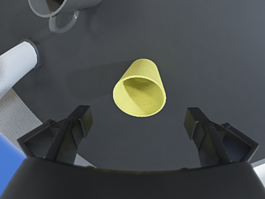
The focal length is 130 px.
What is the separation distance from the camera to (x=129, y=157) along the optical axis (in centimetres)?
55.9

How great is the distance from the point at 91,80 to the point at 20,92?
351 millimetres

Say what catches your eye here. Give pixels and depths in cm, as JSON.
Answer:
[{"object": "cup", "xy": [140, 89], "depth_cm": 27.7}]

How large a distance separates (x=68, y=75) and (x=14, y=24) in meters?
0.232

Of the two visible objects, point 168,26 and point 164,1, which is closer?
point 164,1

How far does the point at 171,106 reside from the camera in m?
0.327

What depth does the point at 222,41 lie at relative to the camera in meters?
0.201

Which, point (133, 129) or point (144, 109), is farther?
point (133, 129)

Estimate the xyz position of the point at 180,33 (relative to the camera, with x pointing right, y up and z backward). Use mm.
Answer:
(86, 120, -211)

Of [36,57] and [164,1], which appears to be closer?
[164,1]

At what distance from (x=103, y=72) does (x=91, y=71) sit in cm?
3.0

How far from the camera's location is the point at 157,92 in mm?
244

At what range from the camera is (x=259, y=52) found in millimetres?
186

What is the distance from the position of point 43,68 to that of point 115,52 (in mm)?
215

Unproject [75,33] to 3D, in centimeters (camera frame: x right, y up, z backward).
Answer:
(-11.9, 13.6, -23.8)

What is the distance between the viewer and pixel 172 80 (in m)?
0.280

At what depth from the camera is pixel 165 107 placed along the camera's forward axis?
333 mm

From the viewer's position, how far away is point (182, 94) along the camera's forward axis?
0.299 m
